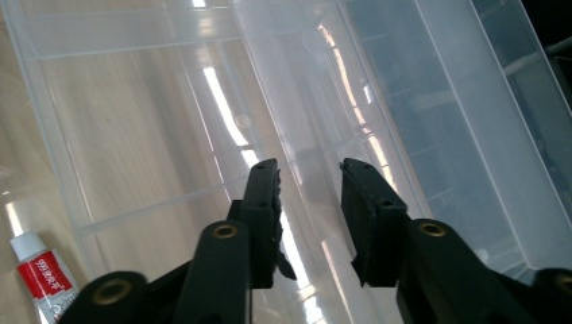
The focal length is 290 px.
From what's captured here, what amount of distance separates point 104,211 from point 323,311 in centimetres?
21.1

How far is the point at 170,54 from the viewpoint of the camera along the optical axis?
0.277 m

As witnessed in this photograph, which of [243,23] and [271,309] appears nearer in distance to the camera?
[271,309]

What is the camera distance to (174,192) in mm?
253

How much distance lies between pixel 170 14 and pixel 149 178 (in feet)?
0.541

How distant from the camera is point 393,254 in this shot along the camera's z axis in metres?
0.076

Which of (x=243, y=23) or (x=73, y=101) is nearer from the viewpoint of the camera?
(x=73, y=101)

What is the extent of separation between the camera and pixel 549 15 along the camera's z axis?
1408 mm

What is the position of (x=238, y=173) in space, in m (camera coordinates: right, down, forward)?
(-0.044, 0.011, 0.277)

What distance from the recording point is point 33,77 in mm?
232

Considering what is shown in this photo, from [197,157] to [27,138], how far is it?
0.126 metres

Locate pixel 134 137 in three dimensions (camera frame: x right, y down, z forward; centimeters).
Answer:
(-12.9, -2.1, 25.0)

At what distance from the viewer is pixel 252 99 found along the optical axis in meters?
0.294

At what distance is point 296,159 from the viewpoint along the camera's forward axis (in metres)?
0.296

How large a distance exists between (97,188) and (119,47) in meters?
0.127

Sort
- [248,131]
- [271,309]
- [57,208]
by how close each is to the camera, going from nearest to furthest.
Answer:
[57,208]
[271,309]
[248,131]

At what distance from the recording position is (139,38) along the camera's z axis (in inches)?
10.66

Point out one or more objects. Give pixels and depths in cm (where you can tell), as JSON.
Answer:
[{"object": "clear box", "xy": [169, 101]}, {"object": "tube", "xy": [42, 277], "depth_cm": 19.3}]
